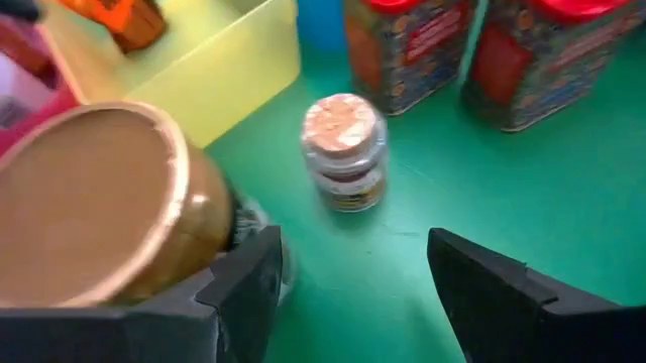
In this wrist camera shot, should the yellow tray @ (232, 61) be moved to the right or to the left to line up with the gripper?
right
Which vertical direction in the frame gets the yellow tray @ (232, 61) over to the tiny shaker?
down
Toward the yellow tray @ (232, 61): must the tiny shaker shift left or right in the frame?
left
